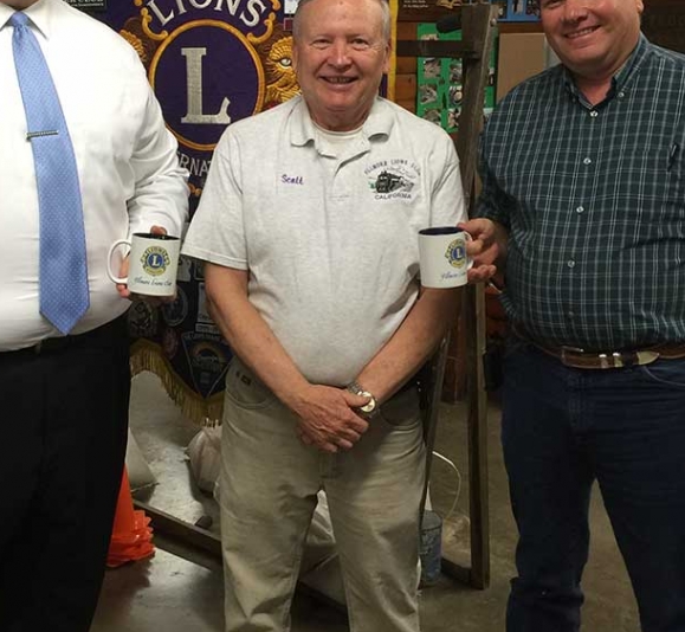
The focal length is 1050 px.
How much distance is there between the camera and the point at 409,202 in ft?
6.16

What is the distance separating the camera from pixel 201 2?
2.53 m

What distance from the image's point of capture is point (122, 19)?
254 cm

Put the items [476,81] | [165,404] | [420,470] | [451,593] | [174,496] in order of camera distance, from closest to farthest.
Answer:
[420,470] < [476,81] < [451,593] < [174,496] < [165,404]

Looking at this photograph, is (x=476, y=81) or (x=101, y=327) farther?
(x=476, y=81)

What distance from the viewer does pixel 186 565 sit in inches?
120

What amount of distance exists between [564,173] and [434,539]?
1392 mm

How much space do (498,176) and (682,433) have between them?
1.75ft

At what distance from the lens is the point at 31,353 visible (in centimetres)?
177

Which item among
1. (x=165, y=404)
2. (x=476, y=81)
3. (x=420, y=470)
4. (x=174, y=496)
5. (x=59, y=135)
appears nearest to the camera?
(x=59, y=135)

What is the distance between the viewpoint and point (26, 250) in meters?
1.71

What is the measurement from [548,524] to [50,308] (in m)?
0.97

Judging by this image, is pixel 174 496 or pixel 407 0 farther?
pixel 407 0

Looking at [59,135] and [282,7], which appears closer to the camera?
[59,135]

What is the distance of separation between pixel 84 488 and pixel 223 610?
102 centimetres

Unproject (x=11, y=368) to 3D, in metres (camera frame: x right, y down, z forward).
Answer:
(-0.56, 0.09, 1.75)

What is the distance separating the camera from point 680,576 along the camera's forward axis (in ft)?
6.07

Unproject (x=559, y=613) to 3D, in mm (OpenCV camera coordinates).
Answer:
(400, 551, 2049)

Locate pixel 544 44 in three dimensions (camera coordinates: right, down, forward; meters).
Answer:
(0.97, -1.30, 5.07)

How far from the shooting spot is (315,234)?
1855mm

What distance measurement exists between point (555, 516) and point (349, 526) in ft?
1.23

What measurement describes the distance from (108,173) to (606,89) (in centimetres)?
87

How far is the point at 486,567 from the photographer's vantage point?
9.67 feet
